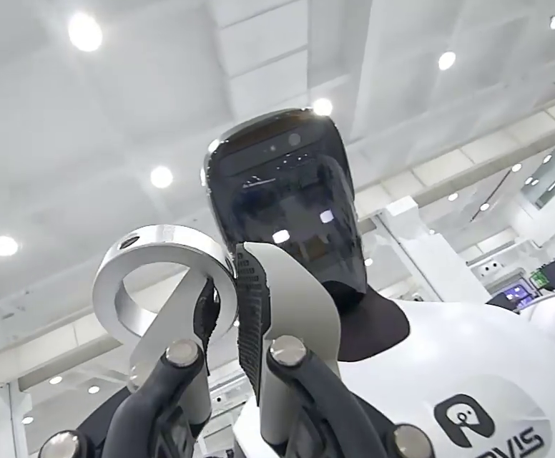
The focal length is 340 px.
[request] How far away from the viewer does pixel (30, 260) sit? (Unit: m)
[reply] About 4.01 metres
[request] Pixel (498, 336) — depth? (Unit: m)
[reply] About 0.27 metres
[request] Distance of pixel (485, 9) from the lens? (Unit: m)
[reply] About 3.79 metres
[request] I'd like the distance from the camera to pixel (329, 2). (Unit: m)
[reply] About 3.34 metres
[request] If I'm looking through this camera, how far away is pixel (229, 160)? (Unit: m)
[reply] About 0.33 metres
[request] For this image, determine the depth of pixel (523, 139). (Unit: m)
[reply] About 5.11 metres
